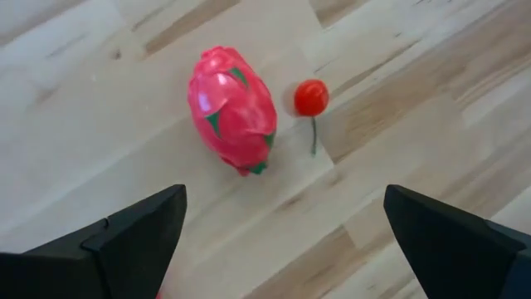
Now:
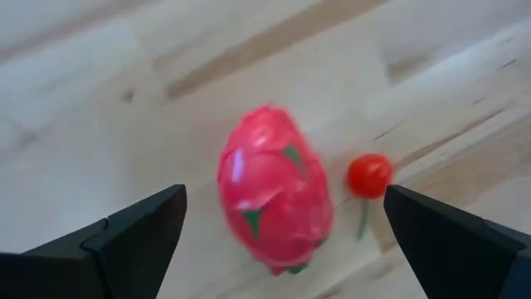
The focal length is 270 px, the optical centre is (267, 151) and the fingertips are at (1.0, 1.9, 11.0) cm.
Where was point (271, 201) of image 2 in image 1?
[225, 105]
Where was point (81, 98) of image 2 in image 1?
[81, 60]
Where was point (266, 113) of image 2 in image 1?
[219, 49]
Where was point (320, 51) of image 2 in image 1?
[261, 5]
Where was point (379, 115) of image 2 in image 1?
[315, 52]
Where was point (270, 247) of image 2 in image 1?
[231, 142]
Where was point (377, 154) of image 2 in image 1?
[314, 79]
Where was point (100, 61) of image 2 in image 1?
[91, 30]
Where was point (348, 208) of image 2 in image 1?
[299, 130]
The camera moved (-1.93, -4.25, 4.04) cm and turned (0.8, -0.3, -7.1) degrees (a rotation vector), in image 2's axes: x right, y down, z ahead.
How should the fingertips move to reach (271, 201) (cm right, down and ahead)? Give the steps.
Same point in image 1: (225, 105)
Lens distortion: small
Corrected for the turn = (225, 105) rotated by (-0.8, 0.3, 7.1) degrees = (232, 104)
Shift in y = 104 - 201 = -97 px
Pixels from centre = 104 - 151 = -47 px
Depth = (focal length * move down - pixels from centre * move ahead) / shift = (270 * (-4.25) - (-47) * 4.04) / (-97) = (-1147.5 - (-189.88)) / (-97) = -957.62 / (-97) = 9.9 cm
Right of the camera = (x - centre x) * depth / focal length = (271 - 267) * 9.9 / 270 = 0.1 cm
Down from the camera = (y - centre y) * depth / focal length = (201 - 151) * 9.9 / 270 = 1.8 cm
From the fingertips = (right, down, depth) - fingertips = (0.1, 1.8, 9.9) - (1.0, 1.9, 11.0) = (-0.9, -0.1, -1.1) cm
Between the fingers? yes
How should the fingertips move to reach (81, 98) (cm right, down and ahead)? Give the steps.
Same point in image 1: (81, 60)
Lens distortion: small
Corrected for the turn = (81, 60) rotated by (-0.8, 0.3, 7.1) degrees = (96, 43)
Shift in y = 43 - 98 = -55 px
Pixels from centre = 43 - 151 = -108 px
Depth = (focal length * move down - pixels from centre * move ahead) / shift = (270 * (-4.25) - (-108) * 4.04) / (-55) = (-1147.5 - (-436.32)) / (-55) = -711.18 / (-55) = 12.9 cm
Right of the camera ~ -9.0 cm
Down from the camera ~ -2.6 cm
From the fingertips = (right, down, depth) - fingertips = (-9.0, -2.6, 12.9) - (1.0, 1.9, 11.0) = (-10.0, -4.5, 1.9) cm
Between the fingers? no
